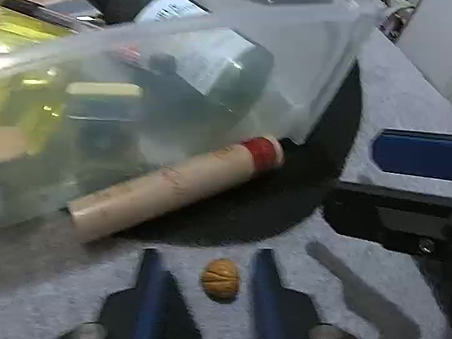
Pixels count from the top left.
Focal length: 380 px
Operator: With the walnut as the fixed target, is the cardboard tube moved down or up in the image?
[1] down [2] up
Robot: 1
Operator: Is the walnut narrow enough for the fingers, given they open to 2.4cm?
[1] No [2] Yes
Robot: 2
